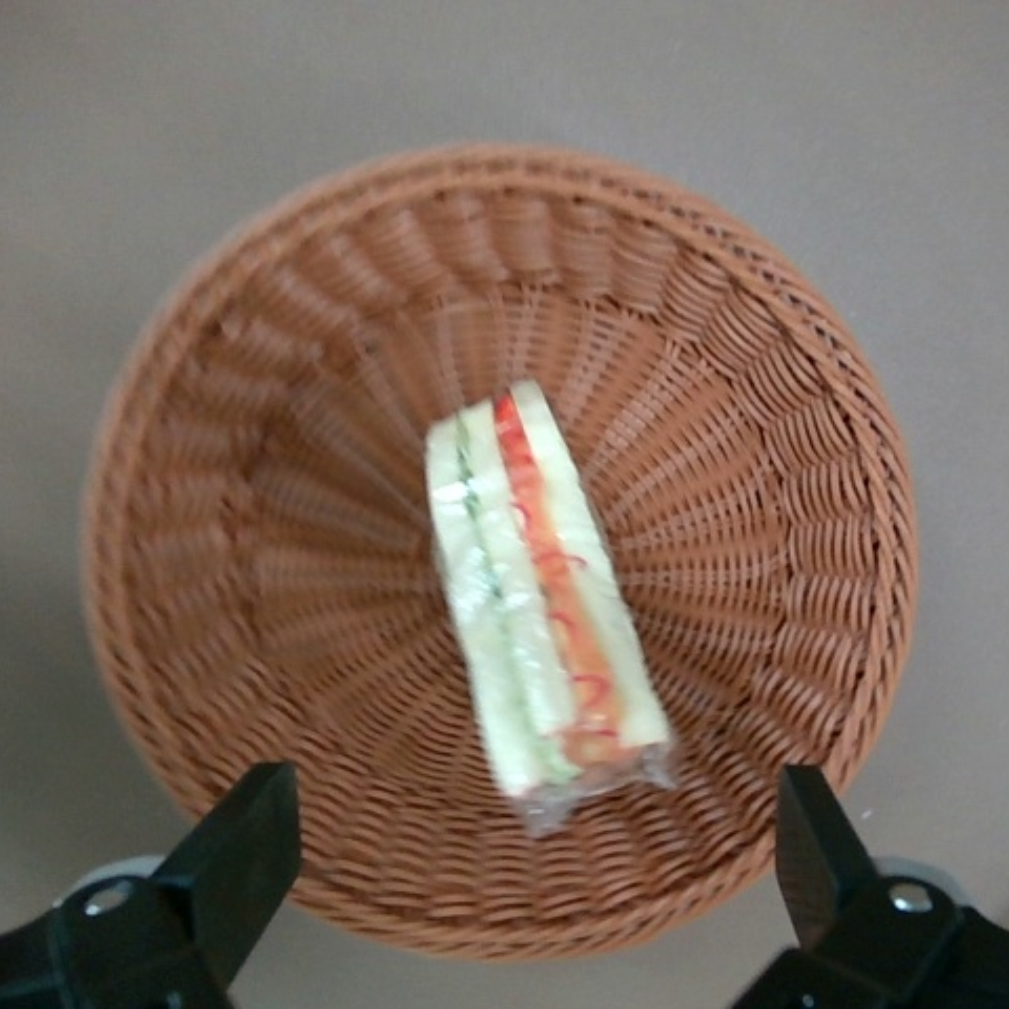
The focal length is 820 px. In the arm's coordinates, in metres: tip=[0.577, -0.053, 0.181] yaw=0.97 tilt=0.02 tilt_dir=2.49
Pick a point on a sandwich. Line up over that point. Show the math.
Sandwich: pixel (541, 610)
Going straight down, the gripper lands at: (559, 670)
Offset right in the picture ≈ -0.006 m
Offset up in the picture ≈ 0.014 m
Picture right, in the arm's axes = (cos(yaw), sin(yaw)) = (cos(0.97), sin(0.97)) = (0.565, 0.825)
Picture up, in the arm's axes = (-sin(yaw), cos(yaw)) = (-0.825, 0.565)
Move = offset right × picture right + offset up × picture up = -0.006 × (0.565, 0.825) + 0.014 × (-0.825, 0.565) = (-0.015, 0.003) m
Target = tip + move = (0.577, -0.053) + (-0.015, 0.003) = (0.562, -0.050) m
Distance to move = √((-0.015)² + 0.003²) = 0.015 m
Lined up to begin with (within 0.02 m)? 0.015 < 0.02, so yes
